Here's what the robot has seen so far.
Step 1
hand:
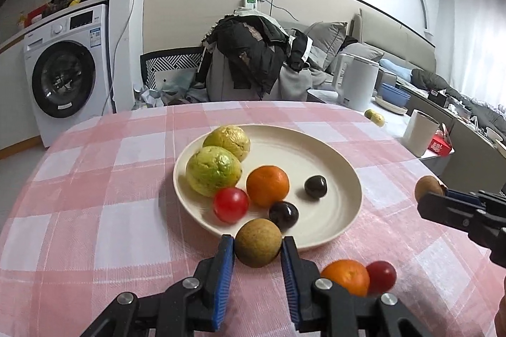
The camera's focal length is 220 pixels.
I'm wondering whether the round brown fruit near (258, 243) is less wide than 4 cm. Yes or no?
yes
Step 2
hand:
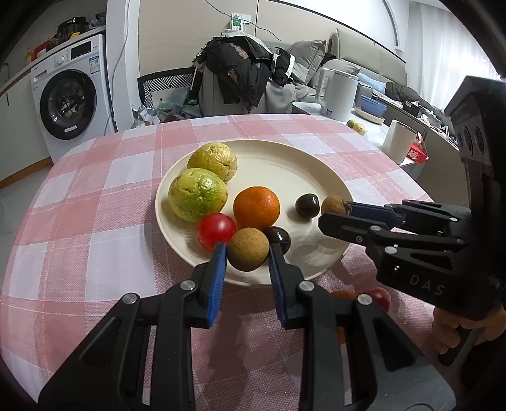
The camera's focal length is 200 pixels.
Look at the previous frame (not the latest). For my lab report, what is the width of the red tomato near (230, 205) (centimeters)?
roughly 3.0 cm
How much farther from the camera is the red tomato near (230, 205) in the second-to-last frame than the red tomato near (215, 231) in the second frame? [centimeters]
3.7 cm
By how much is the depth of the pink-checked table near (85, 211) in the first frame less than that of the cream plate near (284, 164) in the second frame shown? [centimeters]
7.4 cm
